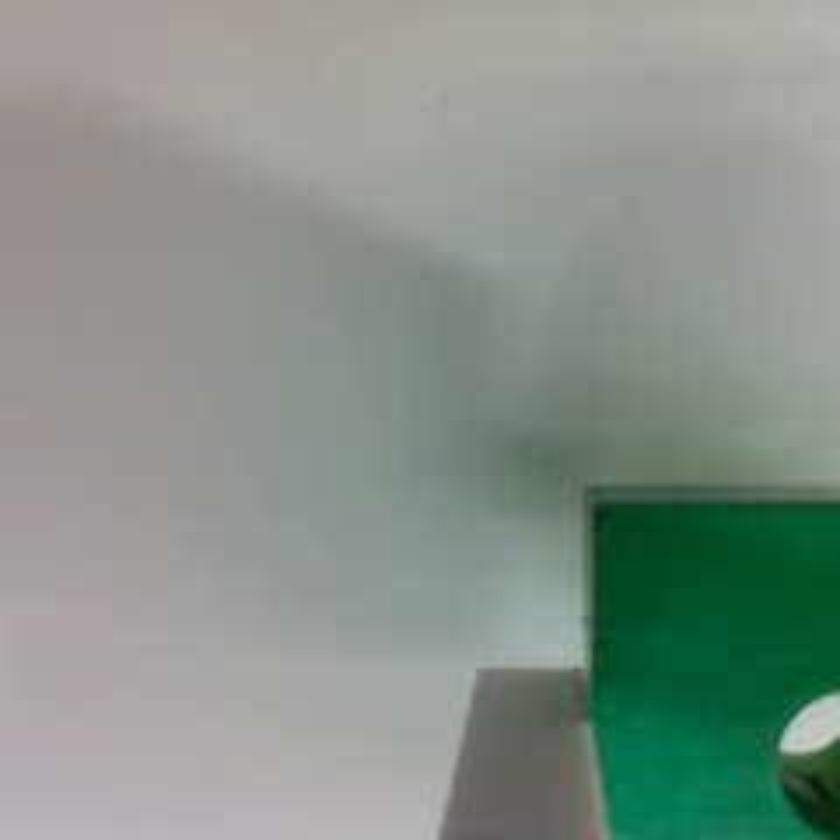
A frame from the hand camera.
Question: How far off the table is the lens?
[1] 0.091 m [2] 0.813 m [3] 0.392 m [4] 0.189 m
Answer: [4] 0.189 m

